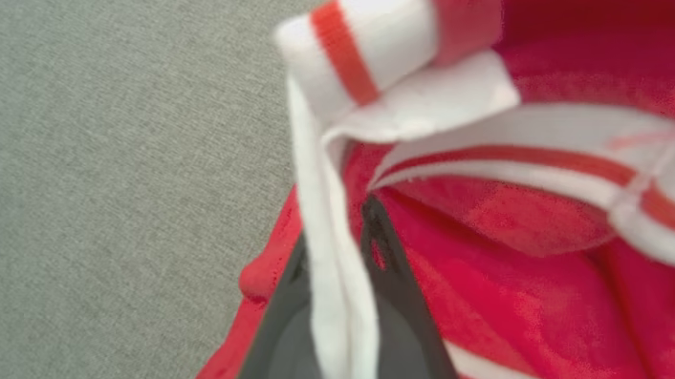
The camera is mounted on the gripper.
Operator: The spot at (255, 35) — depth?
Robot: ~214 mm.
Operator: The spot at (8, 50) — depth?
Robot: ~251 mm.
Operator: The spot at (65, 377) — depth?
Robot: ~187 mm.
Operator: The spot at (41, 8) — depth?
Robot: ~257 mm.
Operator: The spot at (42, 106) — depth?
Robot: ~229 mm.
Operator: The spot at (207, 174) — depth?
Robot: ~193 mm.
